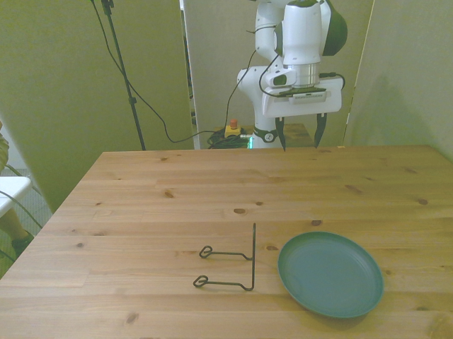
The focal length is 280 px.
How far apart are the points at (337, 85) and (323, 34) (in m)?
0.128
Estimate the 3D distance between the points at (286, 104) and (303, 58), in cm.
11.2
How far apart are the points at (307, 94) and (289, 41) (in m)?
0.135
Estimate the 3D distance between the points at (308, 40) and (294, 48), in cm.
3.3
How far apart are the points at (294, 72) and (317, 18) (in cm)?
11.5
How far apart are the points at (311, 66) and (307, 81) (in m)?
0.034
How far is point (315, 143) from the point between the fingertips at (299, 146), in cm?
4.2
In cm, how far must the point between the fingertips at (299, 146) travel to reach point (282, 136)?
6.4
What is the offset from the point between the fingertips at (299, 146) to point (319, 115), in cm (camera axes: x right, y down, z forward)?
3.7, -7.6, -5.1
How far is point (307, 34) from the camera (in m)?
0.593
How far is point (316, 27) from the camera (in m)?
0.593
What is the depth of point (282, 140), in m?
0.738
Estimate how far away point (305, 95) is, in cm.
68.0
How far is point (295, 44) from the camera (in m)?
0.608
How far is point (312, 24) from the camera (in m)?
0.587
